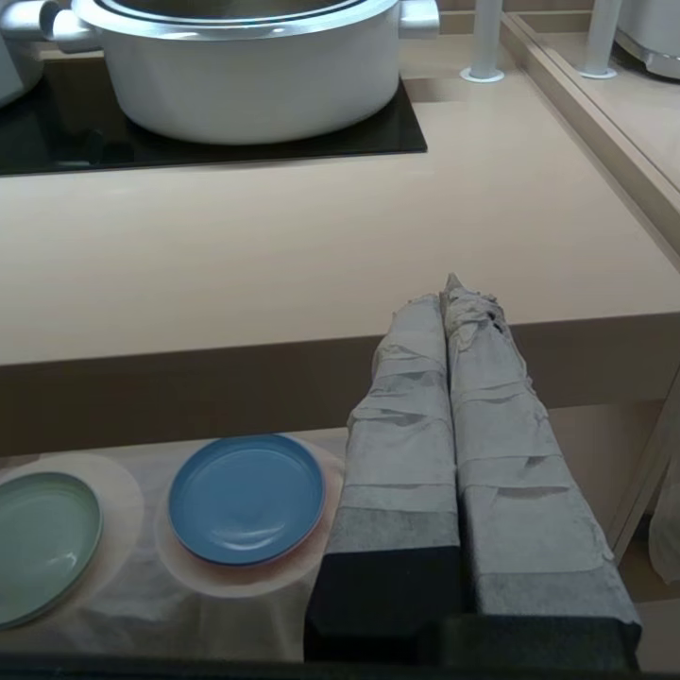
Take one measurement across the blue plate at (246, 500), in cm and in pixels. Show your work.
Physical span ~ 19.0 cm
Edges: (168, 506), (324, 495)
Span in the image = sqrt((324 - 168)**2 + (506 - 495)**2) = 156 px
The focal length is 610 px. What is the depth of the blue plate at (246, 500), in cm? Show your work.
Distance = focal length * physical span / span in the image = 610 * 19.0 / 156 = 74.3 cm
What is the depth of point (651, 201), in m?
0.490
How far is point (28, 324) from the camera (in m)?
0.400
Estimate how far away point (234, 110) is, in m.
0.559
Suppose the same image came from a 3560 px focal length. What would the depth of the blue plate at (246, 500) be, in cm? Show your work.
Distance = focal length * physical span / span in the image = 3560 * 19.0 / 156 = 433.6 cm
